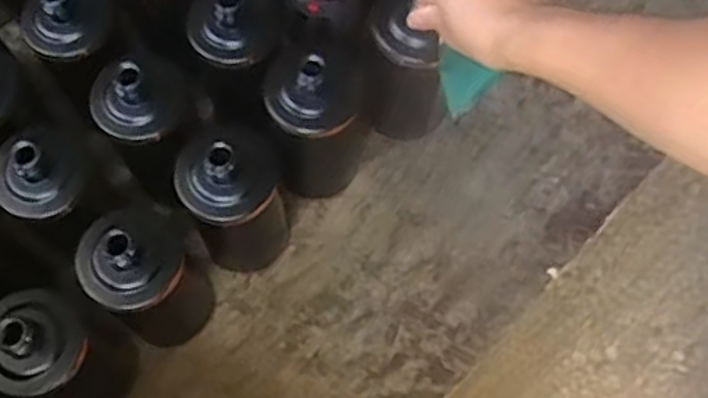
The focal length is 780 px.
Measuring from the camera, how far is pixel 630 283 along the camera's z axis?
89.9 centimetres

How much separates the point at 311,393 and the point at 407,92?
1.004ft

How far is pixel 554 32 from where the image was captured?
45.6cm

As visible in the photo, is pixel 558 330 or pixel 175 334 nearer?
pixel 175 334

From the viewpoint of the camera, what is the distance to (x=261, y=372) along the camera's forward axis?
733 mm

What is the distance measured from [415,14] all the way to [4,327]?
0.38 m

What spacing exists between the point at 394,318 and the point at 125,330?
0.841 ft

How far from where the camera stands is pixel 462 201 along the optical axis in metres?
0.82

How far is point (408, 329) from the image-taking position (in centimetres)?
75.3

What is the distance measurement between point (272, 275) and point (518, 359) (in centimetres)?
29.0

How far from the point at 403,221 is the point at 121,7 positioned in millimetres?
351

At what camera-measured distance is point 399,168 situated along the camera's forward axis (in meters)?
0.81

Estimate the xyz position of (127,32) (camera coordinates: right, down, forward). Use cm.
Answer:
(-22.4, -16.4, 74.8)

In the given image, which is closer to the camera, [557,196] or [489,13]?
[489,13]

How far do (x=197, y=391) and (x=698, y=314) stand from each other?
0.55m

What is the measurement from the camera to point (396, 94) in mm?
780

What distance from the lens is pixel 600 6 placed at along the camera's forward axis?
0.90 metres

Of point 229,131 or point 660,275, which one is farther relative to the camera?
point 660,275

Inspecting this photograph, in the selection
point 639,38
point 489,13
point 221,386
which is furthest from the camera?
point 221,386

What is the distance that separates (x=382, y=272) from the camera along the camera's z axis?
775mm

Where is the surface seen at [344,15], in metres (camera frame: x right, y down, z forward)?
(-0.009, -0.172, 0.725)

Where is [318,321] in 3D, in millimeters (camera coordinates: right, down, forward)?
(-35, 118, 754)

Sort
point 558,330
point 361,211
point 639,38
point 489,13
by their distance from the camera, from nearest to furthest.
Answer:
point 639,38
point 489,13
point 361,211
point 558,330
